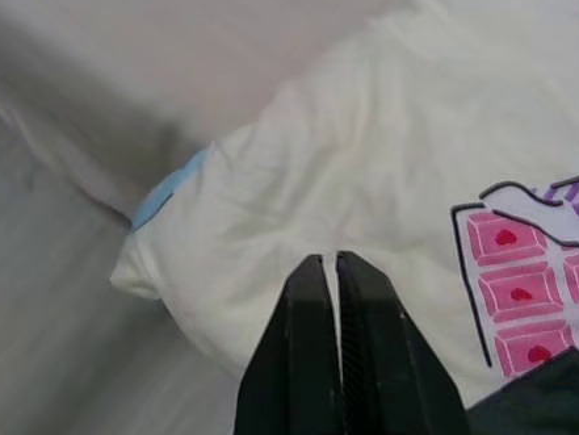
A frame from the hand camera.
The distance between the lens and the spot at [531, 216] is 24.3 centimeters.
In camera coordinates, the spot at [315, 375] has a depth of 7.4 centimeters.
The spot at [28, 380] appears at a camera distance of 80.8 centimeters.
